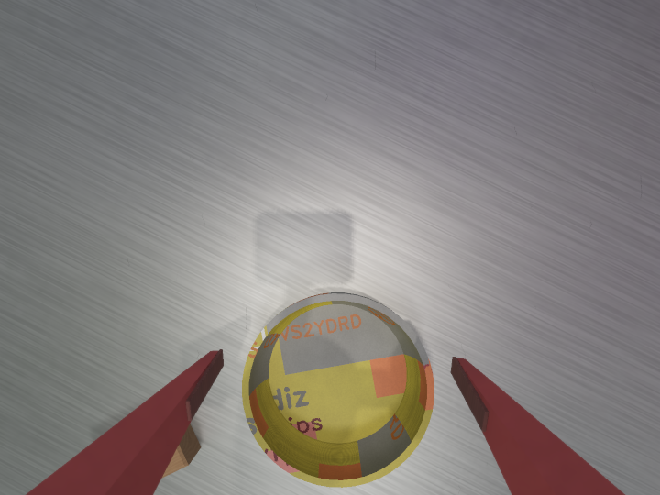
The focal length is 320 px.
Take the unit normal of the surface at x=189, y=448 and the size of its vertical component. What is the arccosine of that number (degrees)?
90 degrees

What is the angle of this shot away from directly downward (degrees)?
2 degrees

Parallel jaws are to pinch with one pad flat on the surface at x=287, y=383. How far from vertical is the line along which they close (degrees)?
0 degrees

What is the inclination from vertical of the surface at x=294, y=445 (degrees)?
17 degrees

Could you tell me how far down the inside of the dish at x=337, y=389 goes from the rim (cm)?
2 cm

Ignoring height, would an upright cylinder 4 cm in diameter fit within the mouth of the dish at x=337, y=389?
yes

